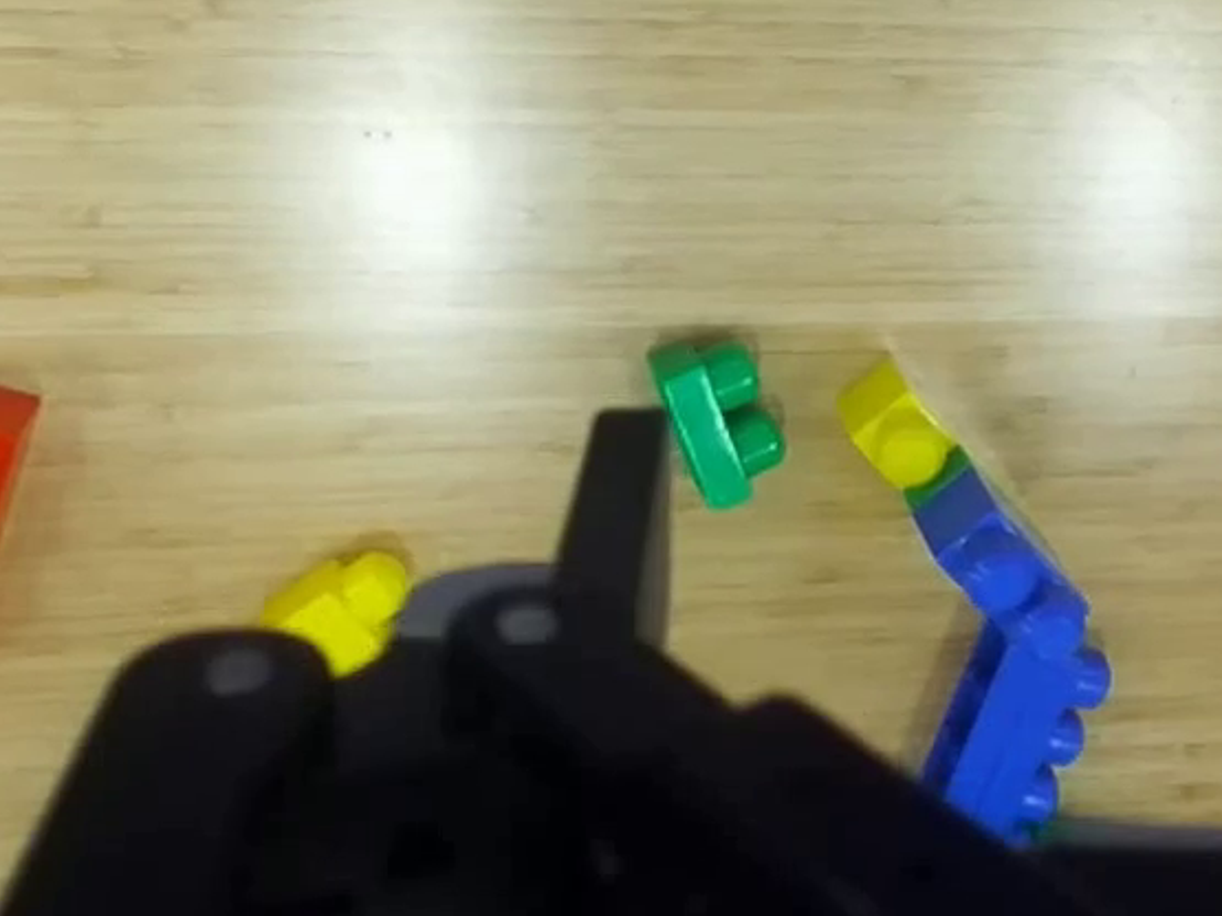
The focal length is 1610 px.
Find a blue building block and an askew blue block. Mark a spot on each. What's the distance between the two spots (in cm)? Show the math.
Blue building block: pixel (978, 542), depth ~ 60.3 cm
Askew blue block: pixel (1009, 740), depth ~ 71.7 cm
Offset across the image ~ 10.9 cm
Depth offset = 71.7 - 60.3 = 11.4 cm
Straight-line distance = sqrt(offset across the image**2 + depth offset**2) = sqrt(10.9**2 + 11.4**2) = 15.8 cm
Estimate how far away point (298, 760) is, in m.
0.100
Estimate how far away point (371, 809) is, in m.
0.110
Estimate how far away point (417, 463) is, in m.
0.659
